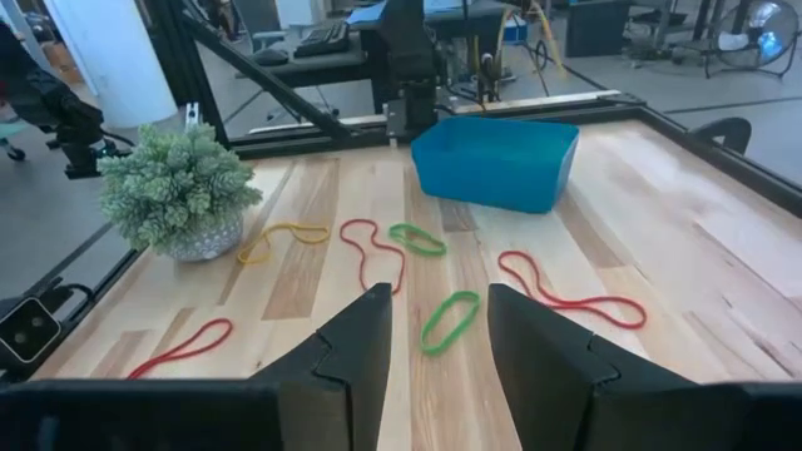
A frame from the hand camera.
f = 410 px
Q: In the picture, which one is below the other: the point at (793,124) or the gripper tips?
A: the gripper tips
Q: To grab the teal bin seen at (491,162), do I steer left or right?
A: right
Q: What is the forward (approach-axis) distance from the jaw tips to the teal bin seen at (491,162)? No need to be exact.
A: about 0.36 m
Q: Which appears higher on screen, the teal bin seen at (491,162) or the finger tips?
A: the teal bin seen at (491,162)
